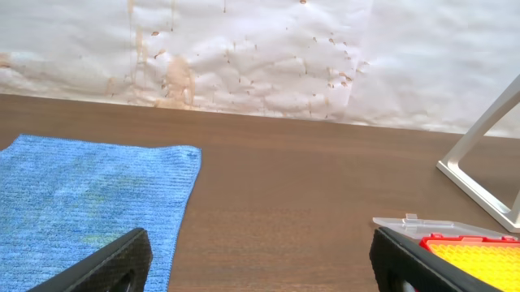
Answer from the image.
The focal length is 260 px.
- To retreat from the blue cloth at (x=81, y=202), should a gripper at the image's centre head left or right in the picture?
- Right
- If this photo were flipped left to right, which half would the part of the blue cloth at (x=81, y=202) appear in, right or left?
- Right
